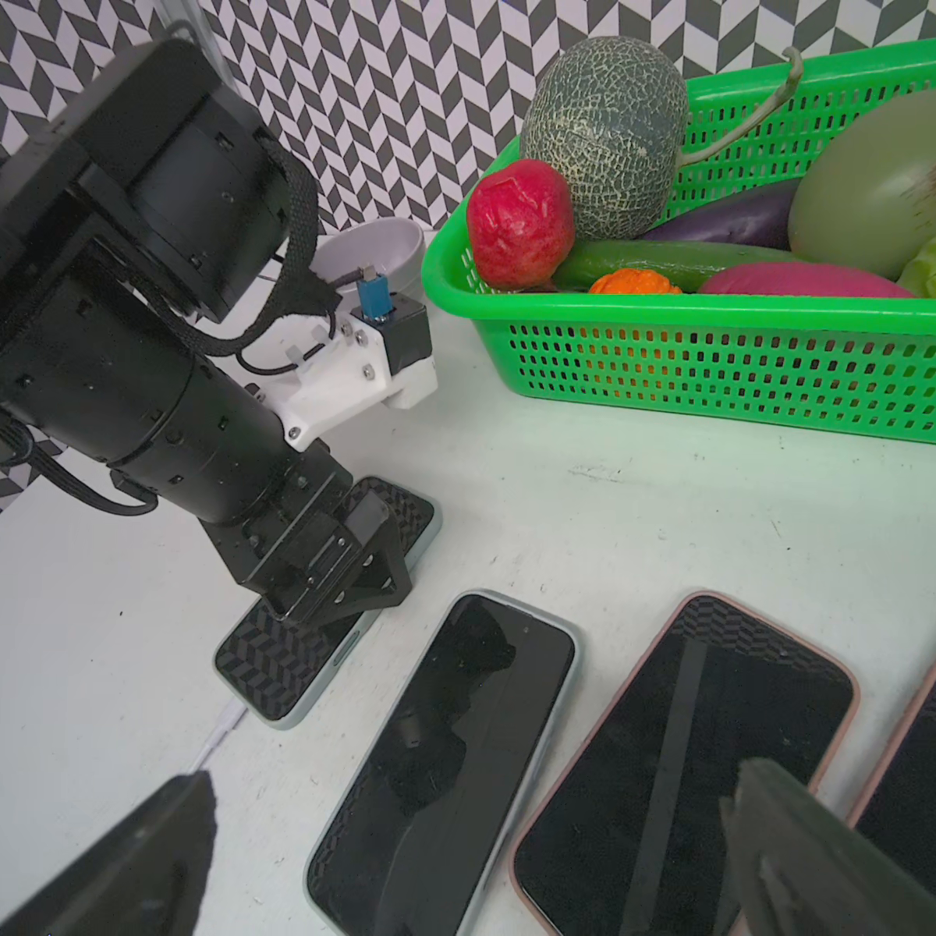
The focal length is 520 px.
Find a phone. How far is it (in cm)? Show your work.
Position in the image: (420, 824)
Opposite edges: (374, 743), (519, 807)
Apparent size = sqrt((519 - 374)^2 + (807 - 743)^2) = 158 px
Actual size: about 7.0 cm
Distance = focal length * actual size / apparent size = 520 * 7.0 / 158 = 23.0 cm
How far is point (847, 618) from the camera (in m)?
0.23
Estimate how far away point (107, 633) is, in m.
0.36
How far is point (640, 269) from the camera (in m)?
0.32
